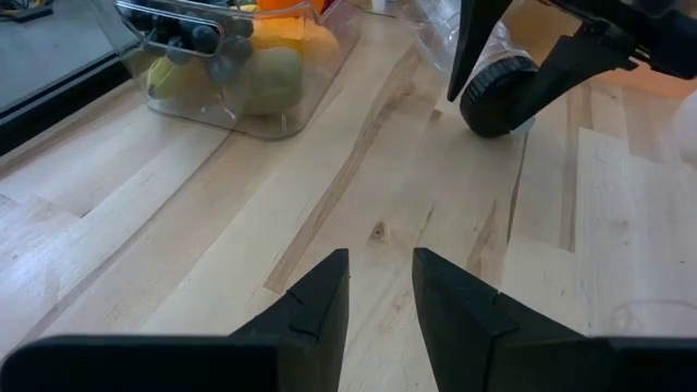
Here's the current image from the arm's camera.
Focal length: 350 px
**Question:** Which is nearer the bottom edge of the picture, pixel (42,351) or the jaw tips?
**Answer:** Pixel (42,351)

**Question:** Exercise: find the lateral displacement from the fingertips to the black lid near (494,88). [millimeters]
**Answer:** Right 97 mm

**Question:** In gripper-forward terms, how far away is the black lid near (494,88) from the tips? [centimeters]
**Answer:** 18 cm

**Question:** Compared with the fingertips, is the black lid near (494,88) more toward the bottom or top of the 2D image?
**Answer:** Top

